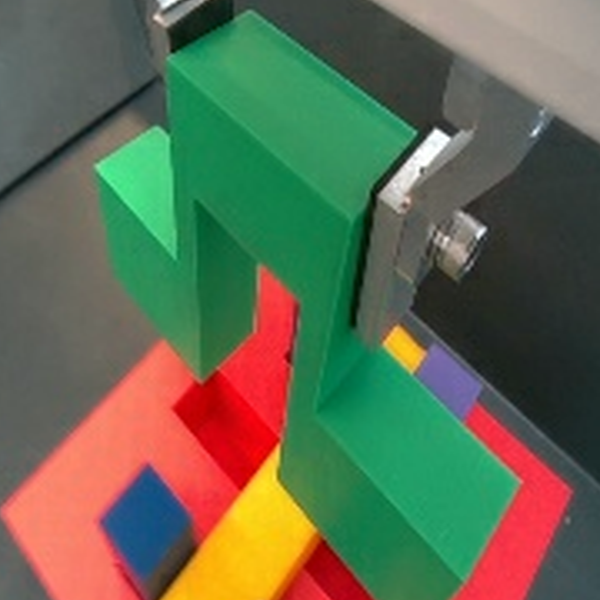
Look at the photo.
<question>Please determine whether the spot at 485,271 is closer to the camera than the spot at 261,498. (Y/N)</question>
<answer>N</answer>
<question>Distance between the spot at 478,585 and the spot at 68,58 please
I need it in inches.</question>
<answer>~18.1 inches</answer>
<question>Quick one: depth of the spot at 68,58 (inches)?</question>
<answer>~18.5 inches</answer>
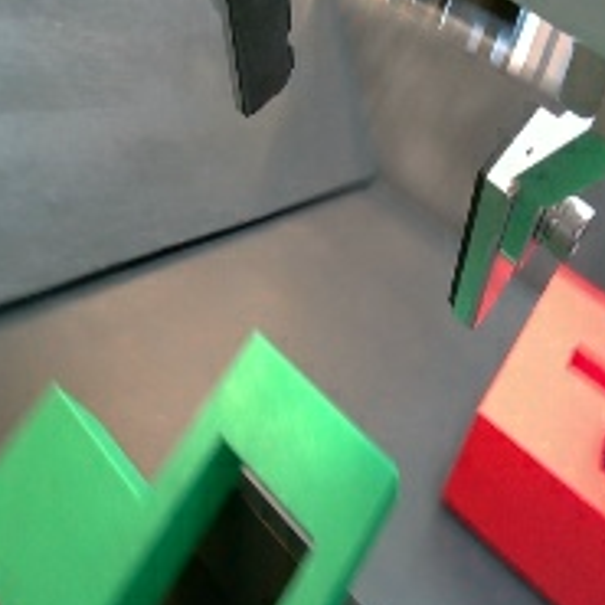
<question>Please determine whether the spot at 8,511 is closer to the camera than the spot at 47,331. (Y/N)</question>
<answer>Y</answer>
<question>Distance between the spot at 420,551 and the spot at 8,511 please
I need it in inches.</question>
<answer>~7.4 inches</answer>
<question>Quick one: depth of the spot at 459,129 (inches)?</question>
<answer>~21.3 inches</answer>
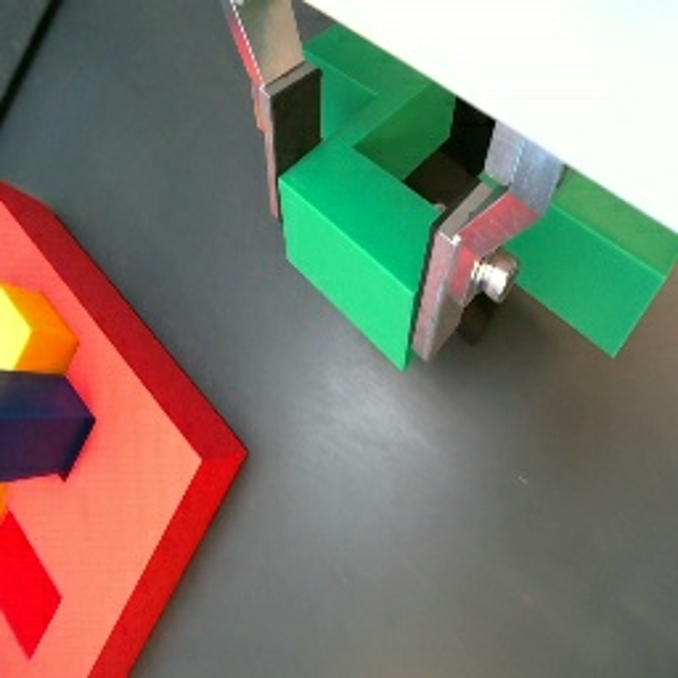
<question>Please determine whether the spot at 488,385 is closer to the camera than the spot at 618,133. (Y/N)</question>
<answer>N</answer>
<question>Distance between the spot at 576,271 and the spot at 43,223 please
I need it in inches.</question>
<answer>~12.8 inches</answer>
<question>Quick one: depth of the spot at 523,395 (inches)?</question>
<answer>~8.6 inches</answer>
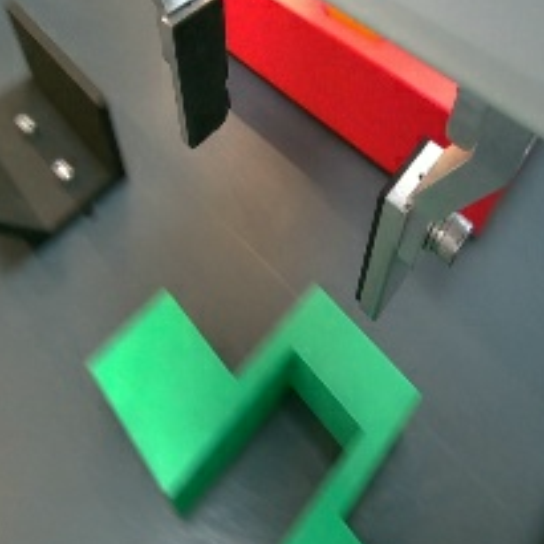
<question>Please determine whether the spot at 197,171 is closer to the camera than the spot at 423,534. (Y/N)</question>
<answer>N</answer>
<question>Distance between the spot at 51,80 and the spot at 325,521 please
I need it in inches.</question>
<answer>~10.6 inches</answer>
<question>Quick one: depth of the spot at 157,380 (inches)?</question>
<answer>~7.2 inches</answer>
